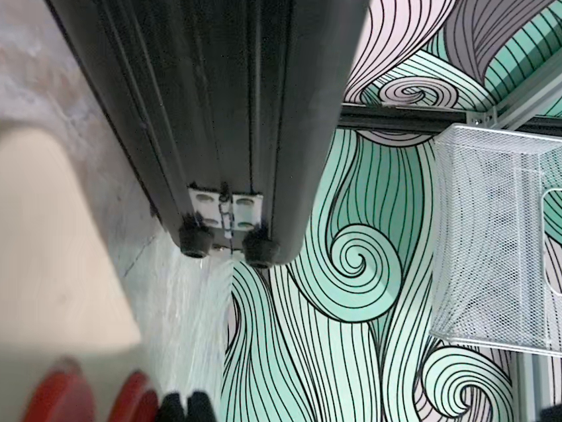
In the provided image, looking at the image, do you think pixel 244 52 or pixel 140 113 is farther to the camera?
pixel 140 113

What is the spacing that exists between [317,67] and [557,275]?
774mm

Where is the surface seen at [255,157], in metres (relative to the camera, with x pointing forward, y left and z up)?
(0.122, 0.008, 0.014)

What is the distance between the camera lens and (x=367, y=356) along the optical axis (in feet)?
2.37

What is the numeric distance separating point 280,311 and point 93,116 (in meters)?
0.64

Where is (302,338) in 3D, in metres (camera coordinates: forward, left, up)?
(0.718, -0.022, -0.175)

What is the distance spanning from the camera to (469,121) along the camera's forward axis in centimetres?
75.7

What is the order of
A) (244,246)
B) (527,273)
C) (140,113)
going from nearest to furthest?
(140,113)
(244,246)
(527,273)

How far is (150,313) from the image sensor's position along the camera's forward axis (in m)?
0.19

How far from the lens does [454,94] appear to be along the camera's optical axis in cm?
71.2

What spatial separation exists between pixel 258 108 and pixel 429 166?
2.324 ft

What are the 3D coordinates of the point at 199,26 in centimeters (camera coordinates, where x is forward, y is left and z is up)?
(7.9, 1.5, 3.2)

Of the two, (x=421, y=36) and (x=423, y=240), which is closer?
(x=421, y=36)

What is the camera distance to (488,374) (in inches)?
28.56

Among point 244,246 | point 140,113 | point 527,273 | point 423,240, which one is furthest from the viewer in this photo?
point 423,240

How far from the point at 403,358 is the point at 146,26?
70.8 centimetres

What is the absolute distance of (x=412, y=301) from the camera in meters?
0.74

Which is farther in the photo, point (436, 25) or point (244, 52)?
point (436, 25)

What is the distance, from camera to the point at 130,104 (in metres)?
0.11

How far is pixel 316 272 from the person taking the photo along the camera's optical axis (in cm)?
73.5

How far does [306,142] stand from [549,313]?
0.72m

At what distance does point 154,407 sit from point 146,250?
0.09 meters

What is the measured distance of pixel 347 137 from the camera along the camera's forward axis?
77.2 centimetres
